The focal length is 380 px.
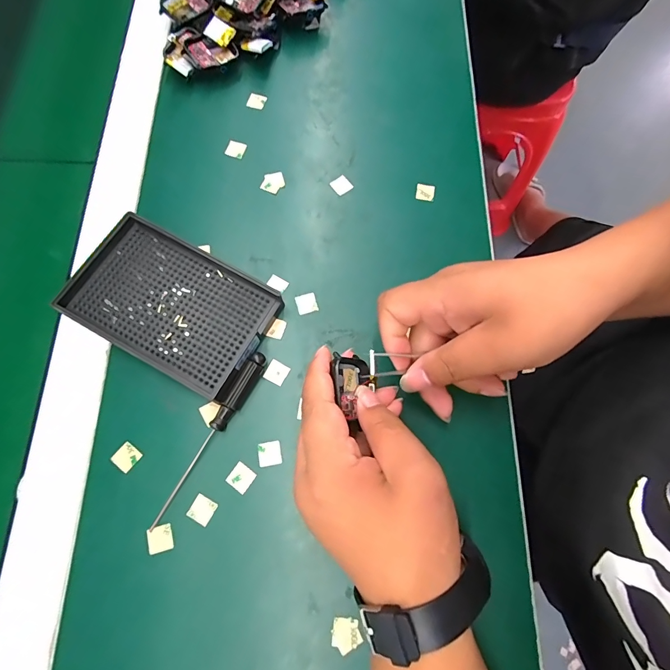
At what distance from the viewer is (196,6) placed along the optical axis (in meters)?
0.358

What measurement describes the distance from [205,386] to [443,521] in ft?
0.565

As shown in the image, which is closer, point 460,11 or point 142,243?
point 142,243

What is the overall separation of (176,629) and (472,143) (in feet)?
1.453

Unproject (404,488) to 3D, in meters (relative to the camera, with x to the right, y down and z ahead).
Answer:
(0.035, 0.077, 0.188)

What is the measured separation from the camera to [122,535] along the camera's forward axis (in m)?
0.244

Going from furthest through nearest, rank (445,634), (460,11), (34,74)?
(34,74) → (460,11) → (445,634)

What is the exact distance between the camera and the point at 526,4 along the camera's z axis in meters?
0.557

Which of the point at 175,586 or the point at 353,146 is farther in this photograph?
the point at 353,146

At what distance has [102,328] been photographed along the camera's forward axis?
0.868 ft

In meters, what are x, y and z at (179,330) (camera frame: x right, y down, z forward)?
(-0.112, -0.003, 0.271)

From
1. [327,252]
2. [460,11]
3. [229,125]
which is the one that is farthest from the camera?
[460,11]

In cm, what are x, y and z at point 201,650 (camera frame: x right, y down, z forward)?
(-8.2, 19.5, 23.2)

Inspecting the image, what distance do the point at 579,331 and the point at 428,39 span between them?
1.163 ft

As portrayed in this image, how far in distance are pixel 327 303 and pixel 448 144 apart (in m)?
0.196

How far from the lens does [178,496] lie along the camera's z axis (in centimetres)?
25.5

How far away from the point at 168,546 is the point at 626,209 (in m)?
2.245

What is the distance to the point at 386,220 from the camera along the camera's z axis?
324 millimetres

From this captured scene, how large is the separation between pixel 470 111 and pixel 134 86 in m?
0.315

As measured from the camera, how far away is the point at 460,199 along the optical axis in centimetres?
33.0

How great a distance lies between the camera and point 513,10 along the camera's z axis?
568mm

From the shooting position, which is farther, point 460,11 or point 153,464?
point 460,11

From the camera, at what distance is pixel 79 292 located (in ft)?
0.910
